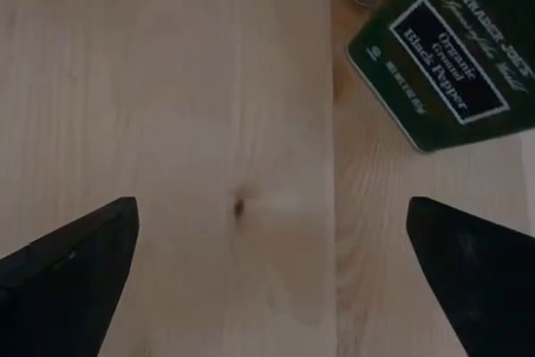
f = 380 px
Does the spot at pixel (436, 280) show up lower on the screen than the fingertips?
Yes.

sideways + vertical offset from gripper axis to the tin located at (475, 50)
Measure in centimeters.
5.8 centimeters right, then 4.4 centimeters up.

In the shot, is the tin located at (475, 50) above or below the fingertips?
Above.

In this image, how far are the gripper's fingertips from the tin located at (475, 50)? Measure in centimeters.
7.5 centimeters.

